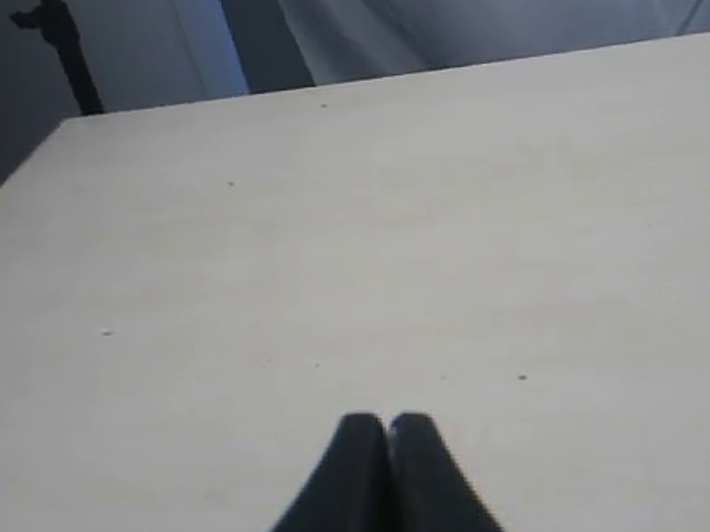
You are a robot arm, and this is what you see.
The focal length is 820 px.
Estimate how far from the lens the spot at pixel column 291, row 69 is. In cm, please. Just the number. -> 101.2
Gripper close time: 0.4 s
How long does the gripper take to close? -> 0.4 s
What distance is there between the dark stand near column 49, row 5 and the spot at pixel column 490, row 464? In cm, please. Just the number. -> 67.7
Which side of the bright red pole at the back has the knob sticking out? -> The pole is black, not red
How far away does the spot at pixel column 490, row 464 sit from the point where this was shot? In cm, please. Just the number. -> 33.2
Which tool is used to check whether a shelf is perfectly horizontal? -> A spirit level
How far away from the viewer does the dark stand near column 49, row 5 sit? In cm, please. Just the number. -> 80.9
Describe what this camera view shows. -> A pale, flat surface with a few small dark specks fills most of the view, with no objects resting on it. Two dark gripper fingers reach in from the bottom edge. Behind the surface are greyish sheet-like material and a black pole at the upper left.
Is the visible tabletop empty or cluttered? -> Empty
